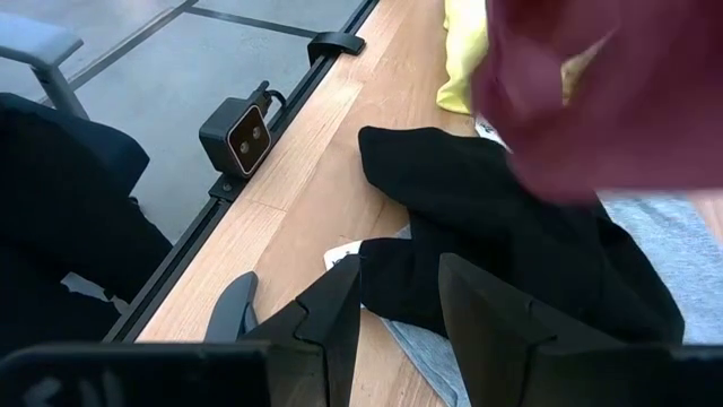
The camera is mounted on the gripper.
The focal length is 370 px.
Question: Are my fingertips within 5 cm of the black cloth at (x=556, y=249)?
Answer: no

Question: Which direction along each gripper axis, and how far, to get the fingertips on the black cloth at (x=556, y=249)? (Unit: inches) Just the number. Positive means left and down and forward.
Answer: -3.4, 1.1, 2.7

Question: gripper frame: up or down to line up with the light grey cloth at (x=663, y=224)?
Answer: down

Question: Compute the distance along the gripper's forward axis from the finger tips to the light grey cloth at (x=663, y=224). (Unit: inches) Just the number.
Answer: 6.0

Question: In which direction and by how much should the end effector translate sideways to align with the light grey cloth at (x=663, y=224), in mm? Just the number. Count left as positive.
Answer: -213

